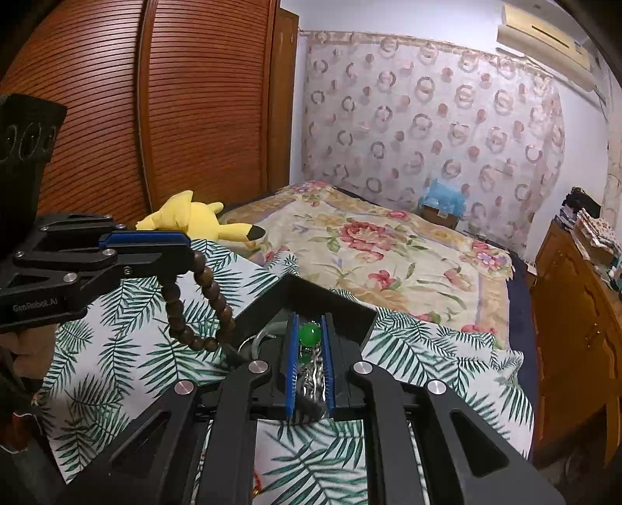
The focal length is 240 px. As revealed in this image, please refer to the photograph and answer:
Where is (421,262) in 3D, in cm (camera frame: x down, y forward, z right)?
(0.0, 95.1, 48.2)

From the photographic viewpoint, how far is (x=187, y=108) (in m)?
0.76

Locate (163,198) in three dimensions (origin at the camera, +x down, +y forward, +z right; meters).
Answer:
(-0.273, 0.863, -0.626)

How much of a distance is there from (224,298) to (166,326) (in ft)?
0.69

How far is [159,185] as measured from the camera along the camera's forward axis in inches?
32.39

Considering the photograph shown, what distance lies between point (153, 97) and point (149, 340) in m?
0.90

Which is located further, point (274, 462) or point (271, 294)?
point (271, 294)

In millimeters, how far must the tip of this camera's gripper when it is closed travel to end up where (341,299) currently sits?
153

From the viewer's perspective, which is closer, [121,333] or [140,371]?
[140,371]

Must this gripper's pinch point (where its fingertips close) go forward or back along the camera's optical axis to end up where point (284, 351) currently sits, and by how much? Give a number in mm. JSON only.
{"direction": "back", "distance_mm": 38}

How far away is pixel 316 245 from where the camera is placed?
995 millimetres

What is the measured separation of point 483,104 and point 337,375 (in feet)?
6.73

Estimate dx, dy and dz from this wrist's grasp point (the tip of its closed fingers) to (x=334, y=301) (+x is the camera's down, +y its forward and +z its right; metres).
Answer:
(0.011, 0.156, 0.029)

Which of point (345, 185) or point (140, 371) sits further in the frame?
point (345, 185)

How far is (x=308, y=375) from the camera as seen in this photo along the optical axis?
23.6 centimetres

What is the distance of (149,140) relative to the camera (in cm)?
69.1

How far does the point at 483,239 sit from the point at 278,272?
5.698ft

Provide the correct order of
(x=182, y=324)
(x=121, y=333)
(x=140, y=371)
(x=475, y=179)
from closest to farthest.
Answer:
(x=182, y=324), (x=140, y=371), (x=121, y=333), (x=475, y=179)

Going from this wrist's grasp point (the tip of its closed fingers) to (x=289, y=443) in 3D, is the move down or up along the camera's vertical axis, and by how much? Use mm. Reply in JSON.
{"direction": "down", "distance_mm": 144}

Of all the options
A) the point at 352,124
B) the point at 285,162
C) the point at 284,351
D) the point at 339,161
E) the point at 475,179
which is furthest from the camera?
the point at 285,162

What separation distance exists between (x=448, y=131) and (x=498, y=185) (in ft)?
1.85

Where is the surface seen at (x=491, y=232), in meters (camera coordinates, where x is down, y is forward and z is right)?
(-0.239, 1.521, 1.467)

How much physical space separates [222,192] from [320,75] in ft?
5.04

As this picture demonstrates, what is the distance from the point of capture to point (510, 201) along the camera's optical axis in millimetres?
1324

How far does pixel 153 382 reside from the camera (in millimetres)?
220

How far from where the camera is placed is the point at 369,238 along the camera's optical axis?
42.40 inches

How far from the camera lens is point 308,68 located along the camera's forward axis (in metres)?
1.70
